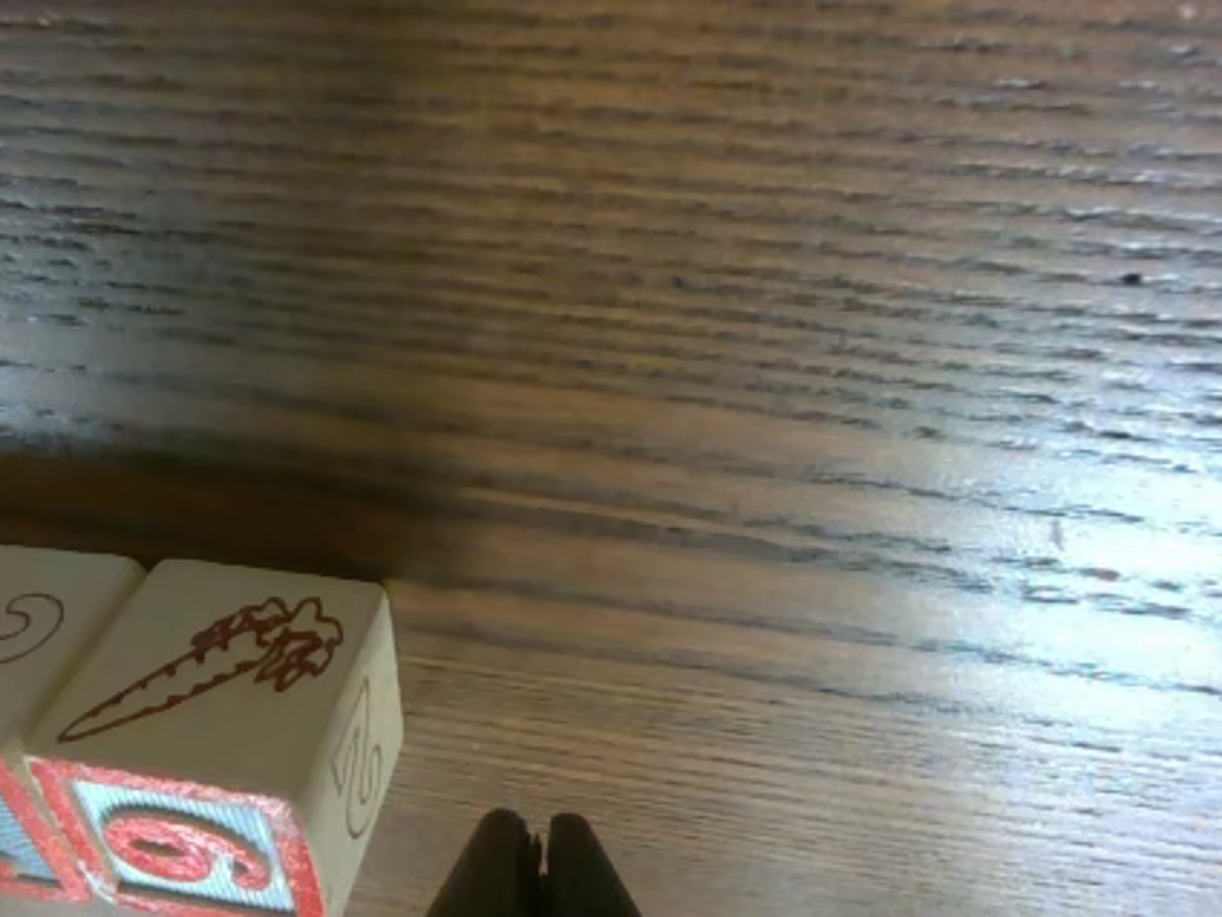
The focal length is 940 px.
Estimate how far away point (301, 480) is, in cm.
10.4
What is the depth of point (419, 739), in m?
0.129
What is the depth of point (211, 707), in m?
0.097
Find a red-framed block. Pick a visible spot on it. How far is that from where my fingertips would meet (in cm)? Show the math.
Where the fingertips would meet: at (528, 860), depth ≈ 9.5 cm
Red-framed block: at (188, 849), depth ≈ 9.9 cm
Ahead = object depth - fingertip depth = 9.9 - 9.5 = 0.4 cm
Right of the fingertips ≈ -3.6 cm
Down from the fingertips ≈ 0.0 cm
Straight-line distance = √(ahead² + right² + down²) = √(0.4² + (-3.6)² + 0.0²) = 3.6 cm
